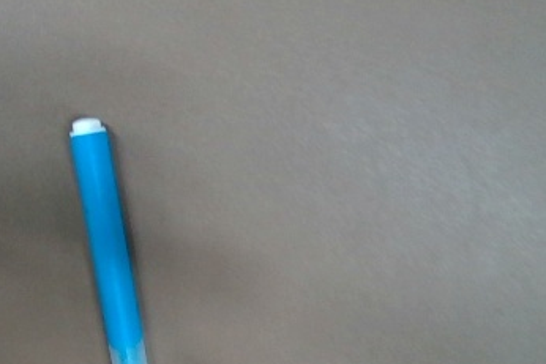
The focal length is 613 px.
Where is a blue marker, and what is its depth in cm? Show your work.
Position in the image: (109, 264)
Edges: (95, 275), (132, 268)
Apparent size = √((132 - 95)² + (275 - 268)²) = 38 px
Actual size ≈ 1.6 cm
Distance = focal length · actual size / apparent size = 613 · 1.6 / 38 = 25.8 cm
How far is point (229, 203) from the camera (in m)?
0.264
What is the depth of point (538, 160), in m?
0.257
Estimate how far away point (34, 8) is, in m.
0.261
